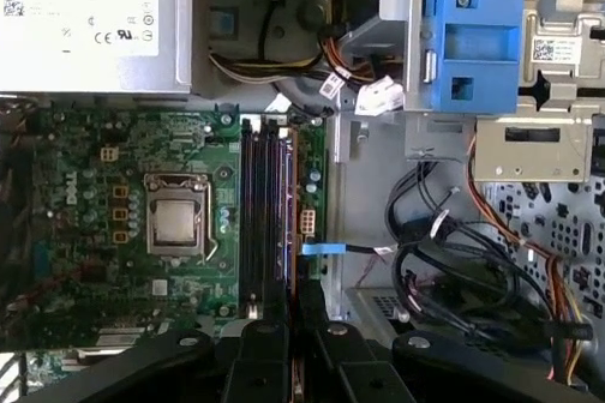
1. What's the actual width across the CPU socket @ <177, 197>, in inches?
Somewhere near 1.9 in.
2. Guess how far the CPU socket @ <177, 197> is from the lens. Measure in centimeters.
I'd estimate 37.7 cm.
